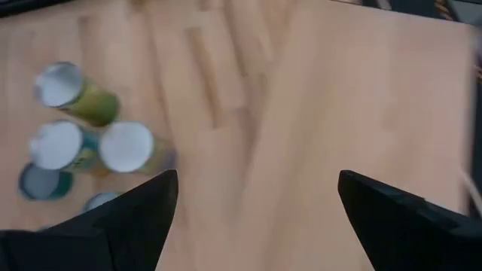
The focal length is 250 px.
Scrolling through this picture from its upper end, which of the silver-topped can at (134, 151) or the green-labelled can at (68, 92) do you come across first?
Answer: the green-labelled can
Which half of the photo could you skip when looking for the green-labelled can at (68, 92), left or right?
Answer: right
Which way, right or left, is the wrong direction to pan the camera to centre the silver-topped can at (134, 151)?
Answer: right
